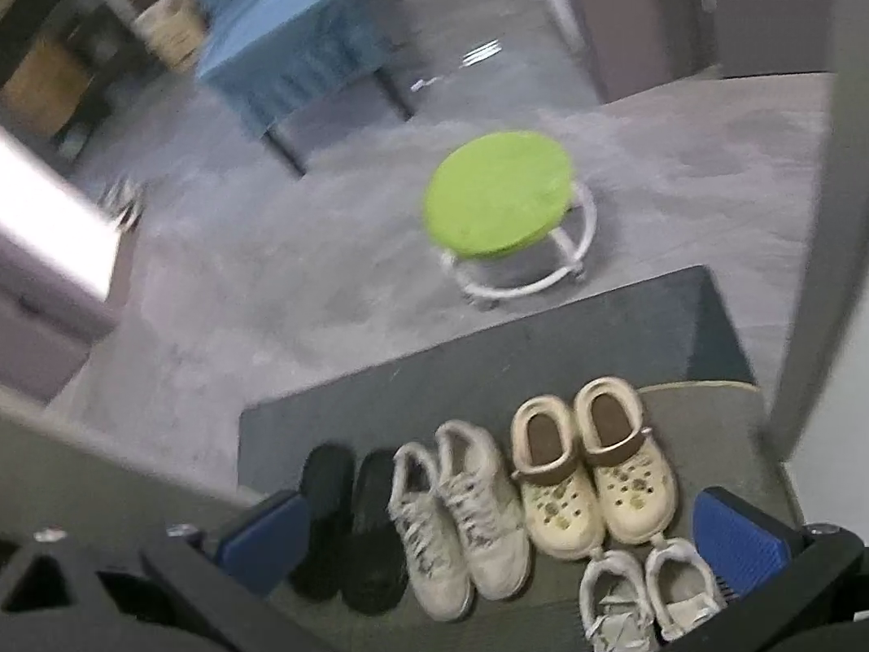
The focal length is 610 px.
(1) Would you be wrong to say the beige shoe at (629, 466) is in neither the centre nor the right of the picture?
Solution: Yes.
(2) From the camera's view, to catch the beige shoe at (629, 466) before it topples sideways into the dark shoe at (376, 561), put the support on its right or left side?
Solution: Left.
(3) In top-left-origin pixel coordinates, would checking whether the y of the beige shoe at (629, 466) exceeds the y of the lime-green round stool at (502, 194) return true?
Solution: Yes.
